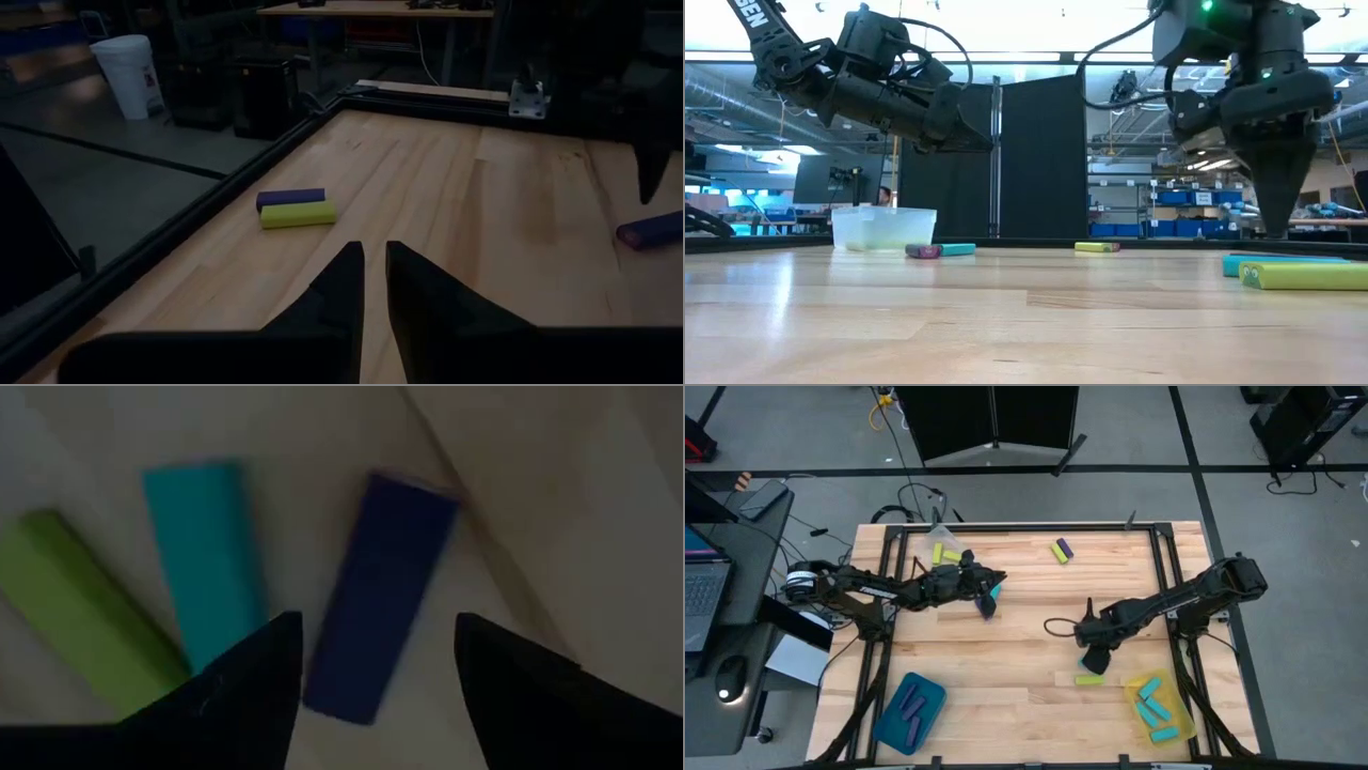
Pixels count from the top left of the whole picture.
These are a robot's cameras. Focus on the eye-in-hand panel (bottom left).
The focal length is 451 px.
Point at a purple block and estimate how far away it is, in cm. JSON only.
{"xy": [376, 592], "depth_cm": 12.3}
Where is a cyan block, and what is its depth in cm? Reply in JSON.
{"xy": [205, 561], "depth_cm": 12.6}
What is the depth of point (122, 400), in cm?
12.7
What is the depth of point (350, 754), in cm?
16.0
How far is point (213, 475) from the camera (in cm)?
11.7
